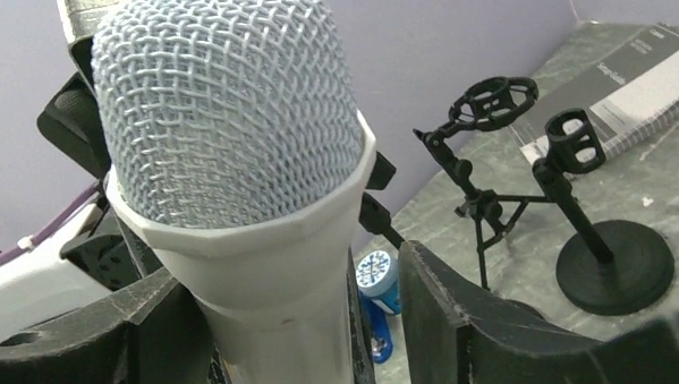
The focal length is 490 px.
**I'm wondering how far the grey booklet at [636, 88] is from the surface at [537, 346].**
Just about 70.4 centimetres.

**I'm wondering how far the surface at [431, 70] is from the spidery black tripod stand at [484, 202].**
Just about 29.1 centimetres.

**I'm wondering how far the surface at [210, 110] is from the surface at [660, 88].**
Just about 69.9 centimetres.

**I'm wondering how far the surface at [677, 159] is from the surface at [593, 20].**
Just about 37.1 centimetres.

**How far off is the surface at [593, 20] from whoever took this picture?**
Its depth is about 83.1 centimetres.

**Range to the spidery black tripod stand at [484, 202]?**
Depth: 59.2 centimetres.

